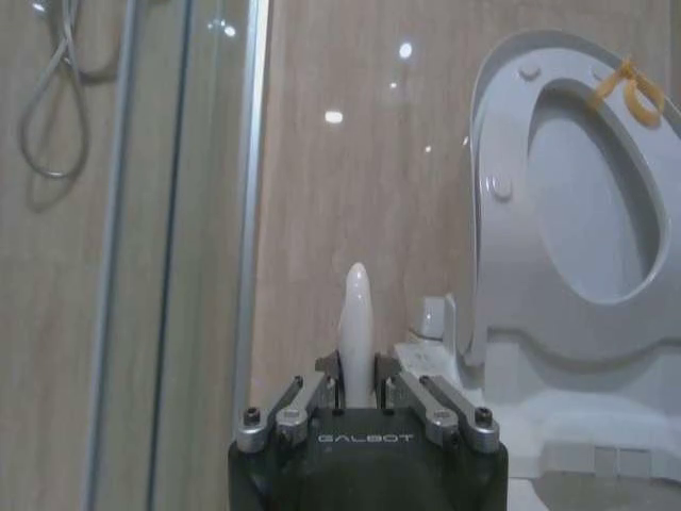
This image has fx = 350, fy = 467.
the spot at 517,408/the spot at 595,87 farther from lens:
The spot at 595,87.
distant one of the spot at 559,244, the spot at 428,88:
The spot at 428,88.
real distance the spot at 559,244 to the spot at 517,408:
8.6 inches.
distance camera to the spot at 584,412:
19.9 inches.
